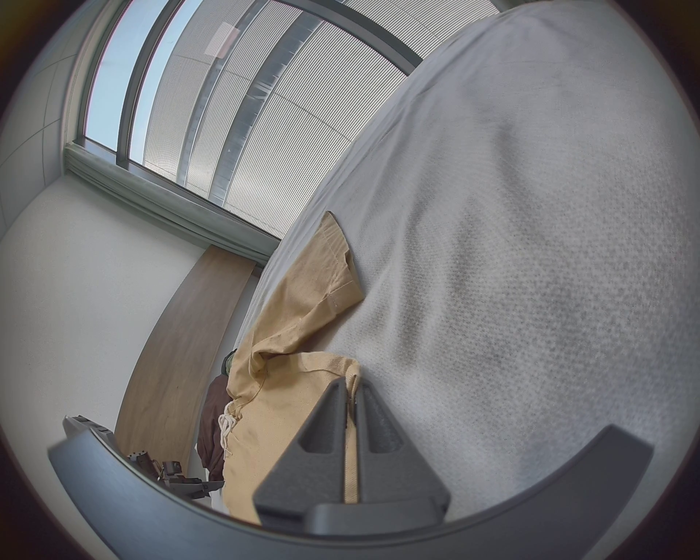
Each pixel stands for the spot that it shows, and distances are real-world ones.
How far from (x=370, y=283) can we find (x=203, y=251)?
1.590m

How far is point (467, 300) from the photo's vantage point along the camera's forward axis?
0.065 m

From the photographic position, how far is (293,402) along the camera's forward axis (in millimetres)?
134

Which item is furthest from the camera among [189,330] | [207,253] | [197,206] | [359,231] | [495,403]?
[207,253]

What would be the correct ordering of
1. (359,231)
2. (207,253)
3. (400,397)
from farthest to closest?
(207,253) > (359,231) > (400,397)

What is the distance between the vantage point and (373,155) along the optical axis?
285mm

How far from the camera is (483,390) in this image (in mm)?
47

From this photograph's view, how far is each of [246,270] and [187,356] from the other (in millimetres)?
723

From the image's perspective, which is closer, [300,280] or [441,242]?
[441,242]

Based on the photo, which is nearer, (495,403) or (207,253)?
(495,403)

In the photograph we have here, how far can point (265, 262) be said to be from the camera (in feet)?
4.531

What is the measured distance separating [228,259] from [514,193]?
1549 millimetres

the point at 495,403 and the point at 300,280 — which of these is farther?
the point at 300,280

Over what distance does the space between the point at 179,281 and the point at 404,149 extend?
4.726 feet

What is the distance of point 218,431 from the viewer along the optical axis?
343 millimetres

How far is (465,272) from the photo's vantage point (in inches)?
2.79

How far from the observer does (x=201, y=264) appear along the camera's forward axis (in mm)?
1115

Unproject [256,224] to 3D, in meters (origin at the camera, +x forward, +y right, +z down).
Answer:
(1.283, -0.685, -0.411)

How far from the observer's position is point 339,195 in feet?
1.099

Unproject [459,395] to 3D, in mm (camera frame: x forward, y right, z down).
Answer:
(53, 37, 39)

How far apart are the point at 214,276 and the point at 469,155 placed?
1445 millimetres

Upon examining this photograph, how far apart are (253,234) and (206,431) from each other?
1170mm

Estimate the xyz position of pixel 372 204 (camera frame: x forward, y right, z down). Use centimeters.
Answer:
(18.5, 2.4, -7.6)
